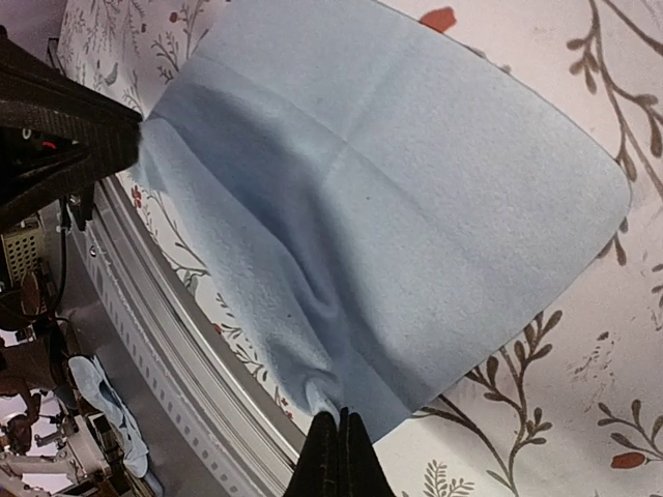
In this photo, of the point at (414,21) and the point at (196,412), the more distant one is the point at (196,412).
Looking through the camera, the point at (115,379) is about 33cm away.
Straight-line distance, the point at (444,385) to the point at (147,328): 20cm.
